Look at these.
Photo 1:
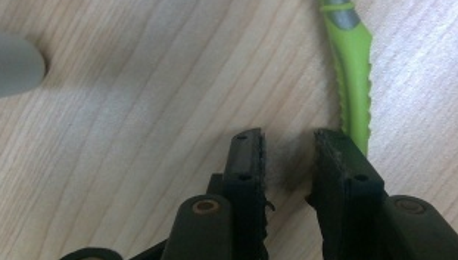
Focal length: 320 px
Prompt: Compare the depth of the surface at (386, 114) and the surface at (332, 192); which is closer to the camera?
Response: The surface at (332, 192)

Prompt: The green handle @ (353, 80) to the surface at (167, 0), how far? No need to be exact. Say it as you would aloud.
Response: Six centimetres

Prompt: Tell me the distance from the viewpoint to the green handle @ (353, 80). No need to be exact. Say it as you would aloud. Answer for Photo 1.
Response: Nine centimetres

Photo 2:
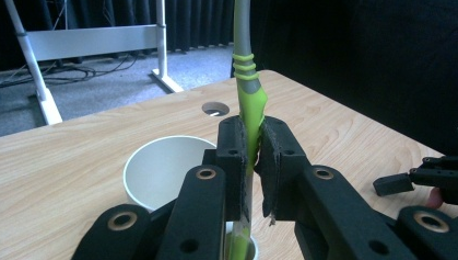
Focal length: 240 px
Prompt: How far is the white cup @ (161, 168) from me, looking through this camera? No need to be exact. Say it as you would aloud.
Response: Twenty centimetres

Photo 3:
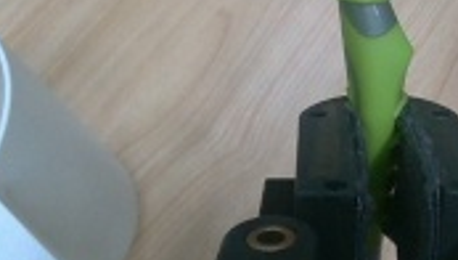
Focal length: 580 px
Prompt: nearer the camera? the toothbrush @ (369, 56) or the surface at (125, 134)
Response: The toothbrush @ (369, 56)

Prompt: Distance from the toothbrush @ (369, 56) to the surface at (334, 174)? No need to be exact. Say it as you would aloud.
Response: Two centimetres

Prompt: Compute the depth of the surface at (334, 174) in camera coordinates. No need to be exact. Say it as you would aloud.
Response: Eight centimetres

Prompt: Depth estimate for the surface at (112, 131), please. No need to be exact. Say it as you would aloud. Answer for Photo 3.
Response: Twenty-five centimetres

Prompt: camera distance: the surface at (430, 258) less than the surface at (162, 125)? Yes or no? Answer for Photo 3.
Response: Yes

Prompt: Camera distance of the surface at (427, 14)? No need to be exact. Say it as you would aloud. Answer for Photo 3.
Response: Twenty-five centimetres

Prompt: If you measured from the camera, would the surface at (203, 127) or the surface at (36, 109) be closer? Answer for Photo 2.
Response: The surface at (203, 127)

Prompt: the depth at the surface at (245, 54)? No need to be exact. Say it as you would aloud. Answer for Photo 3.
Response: Twenty-six centimetres

